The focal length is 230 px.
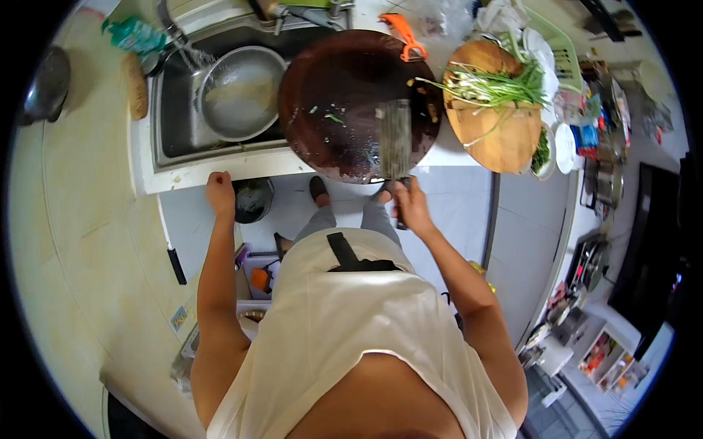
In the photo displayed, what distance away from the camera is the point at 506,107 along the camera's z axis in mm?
373

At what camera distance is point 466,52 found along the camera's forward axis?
1.124ft

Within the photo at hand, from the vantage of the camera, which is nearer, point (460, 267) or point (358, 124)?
point (460, 267)

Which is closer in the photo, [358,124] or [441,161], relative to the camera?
[358,124]

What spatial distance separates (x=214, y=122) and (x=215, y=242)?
1.306ft

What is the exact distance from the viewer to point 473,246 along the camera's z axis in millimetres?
1555

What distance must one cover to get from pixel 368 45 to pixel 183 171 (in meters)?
0.600

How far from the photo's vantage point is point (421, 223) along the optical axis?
1.414 ft

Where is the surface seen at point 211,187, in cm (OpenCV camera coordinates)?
(-31.5, -4.5, 43.4)

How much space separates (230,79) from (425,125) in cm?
59.2

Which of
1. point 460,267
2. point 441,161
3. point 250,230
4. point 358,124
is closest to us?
point 460,267

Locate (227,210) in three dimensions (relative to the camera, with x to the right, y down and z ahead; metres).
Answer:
(-0.270, 0.005, 0.436)

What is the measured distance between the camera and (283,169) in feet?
1.725

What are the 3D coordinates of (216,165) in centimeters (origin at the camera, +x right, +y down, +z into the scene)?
(-36.4, -11.2, 51.7)

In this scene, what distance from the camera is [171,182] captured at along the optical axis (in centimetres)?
50.0

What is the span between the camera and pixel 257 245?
4.455 ft

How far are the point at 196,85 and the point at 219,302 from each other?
29.01 inches

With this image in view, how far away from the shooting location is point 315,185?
1.290 metres

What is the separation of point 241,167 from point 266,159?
0.229ft

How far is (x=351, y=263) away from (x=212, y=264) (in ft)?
0.913

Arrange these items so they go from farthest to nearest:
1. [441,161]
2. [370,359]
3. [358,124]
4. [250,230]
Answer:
[250,230] > [441,161] > [358,124] > [370,359]

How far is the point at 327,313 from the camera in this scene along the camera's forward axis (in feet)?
0.856
